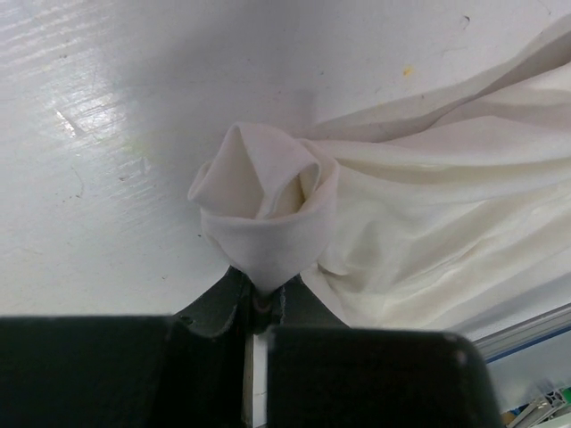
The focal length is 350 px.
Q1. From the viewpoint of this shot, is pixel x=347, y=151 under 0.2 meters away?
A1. yes

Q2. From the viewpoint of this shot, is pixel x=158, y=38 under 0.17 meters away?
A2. yes

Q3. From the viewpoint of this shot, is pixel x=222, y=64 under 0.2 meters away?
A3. yes

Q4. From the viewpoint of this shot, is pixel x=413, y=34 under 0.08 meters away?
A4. no

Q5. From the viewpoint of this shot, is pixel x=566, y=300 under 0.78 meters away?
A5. yes

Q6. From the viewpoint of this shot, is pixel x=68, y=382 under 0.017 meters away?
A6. no

